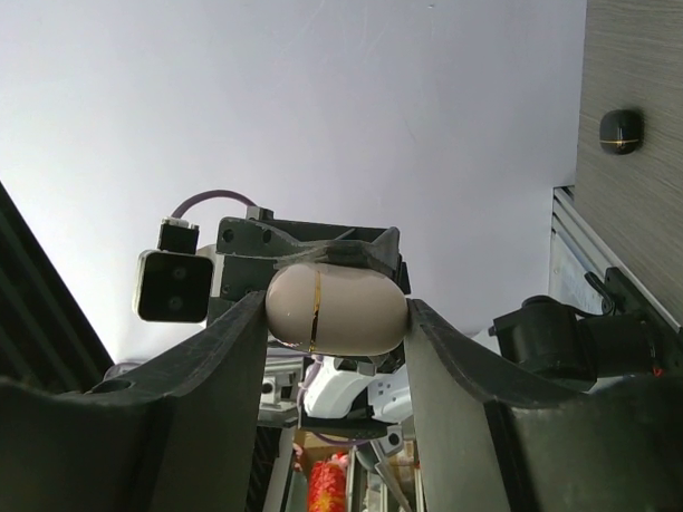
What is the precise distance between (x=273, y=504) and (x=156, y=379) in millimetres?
4787

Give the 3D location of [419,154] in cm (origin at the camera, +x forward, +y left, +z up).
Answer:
(67.2, -12.0, 15.7)

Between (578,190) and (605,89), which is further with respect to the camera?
(578,190)

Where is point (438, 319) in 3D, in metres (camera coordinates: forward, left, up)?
(0.118, -0.026, -0.017)

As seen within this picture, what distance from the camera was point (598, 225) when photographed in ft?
1.800

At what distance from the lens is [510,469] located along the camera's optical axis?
59 mm

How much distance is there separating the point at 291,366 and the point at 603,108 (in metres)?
0.694

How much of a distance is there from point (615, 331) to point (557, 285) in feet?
1.039

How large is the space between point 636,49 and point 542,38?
189 millimetres

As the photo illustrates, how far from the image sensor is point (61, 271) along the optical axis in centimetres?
81.4

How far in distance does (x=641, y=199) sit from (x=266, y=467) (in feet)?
15.029

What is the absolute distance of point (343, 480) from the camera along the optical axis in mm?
4216

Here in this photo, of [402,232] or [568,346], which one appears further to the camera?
[402,232]

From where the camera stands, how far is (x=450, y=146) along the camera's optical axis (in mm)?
662

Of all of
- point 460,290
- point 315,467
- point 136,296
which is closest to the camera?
point 136,296

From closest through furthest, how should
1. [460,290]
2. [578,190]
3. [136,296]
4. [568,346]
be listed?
[136,296], [568,346], [578,190], [460,290]

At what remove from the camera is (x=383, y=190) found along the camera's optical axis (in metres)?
0.703

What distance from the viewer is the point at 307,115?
2.124 feet

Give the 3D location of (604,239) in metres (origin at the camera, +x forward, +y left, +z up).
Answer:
(0.538, -0.328, 0.021)

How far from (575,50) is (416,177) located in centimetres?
27.3

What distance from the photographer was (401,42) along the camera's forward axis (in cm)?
59.4

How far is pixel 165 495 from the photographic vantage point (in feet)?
0.223

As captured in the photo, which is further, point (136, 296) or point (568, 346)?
point (568, 346)
